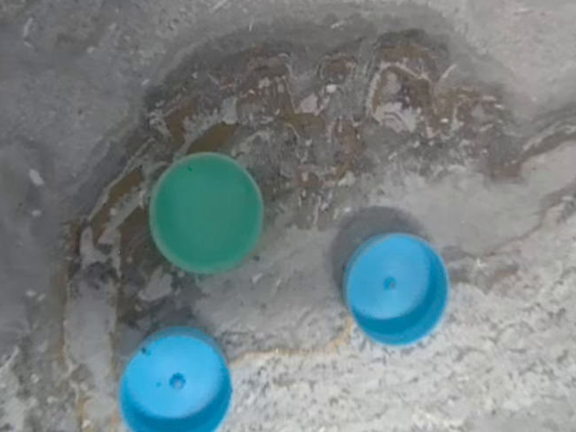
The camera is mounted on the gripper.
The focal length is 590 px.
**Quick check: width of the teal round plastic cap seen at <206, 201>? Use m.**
approximately 0.027 m

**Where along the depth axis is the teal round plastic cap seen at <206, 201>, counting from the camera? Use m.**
approximately 0.142 m

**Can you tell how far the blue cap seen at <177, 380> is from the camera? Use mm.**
approximately 140 mm

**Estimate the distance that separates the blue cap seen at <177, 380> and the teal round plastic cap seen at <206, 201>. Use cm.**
approximately 4.0 cm

